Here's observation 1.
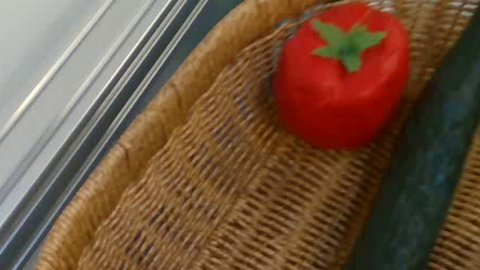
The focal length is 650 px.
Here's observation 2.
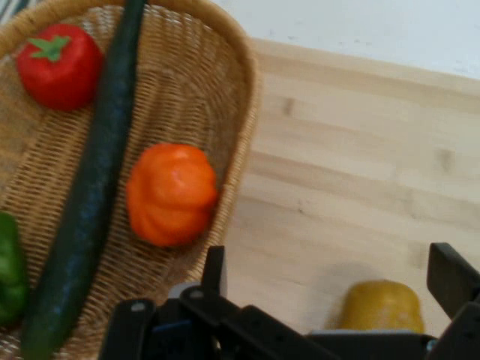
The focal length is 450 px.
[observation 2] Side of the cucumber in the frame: left.
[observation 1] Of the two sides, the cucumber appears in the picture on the right.
